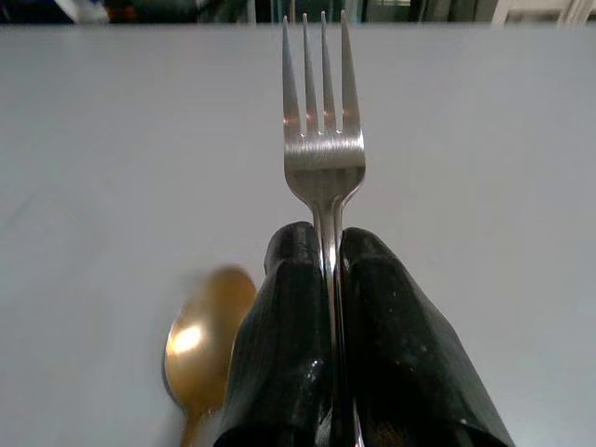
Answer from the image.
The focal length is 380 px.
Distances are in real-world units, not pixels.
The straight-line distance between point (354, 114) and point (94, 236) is 16.3 cm.
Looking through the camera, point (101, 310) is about 16.9 cm away.
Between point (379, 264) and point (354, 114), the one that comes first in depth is point (379, 264).
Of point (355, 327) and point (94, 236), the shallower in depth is point (355, 327).
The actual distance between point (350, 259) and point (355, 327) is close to 1.6 cm.
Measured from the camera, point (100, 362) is 14.8 cm away.
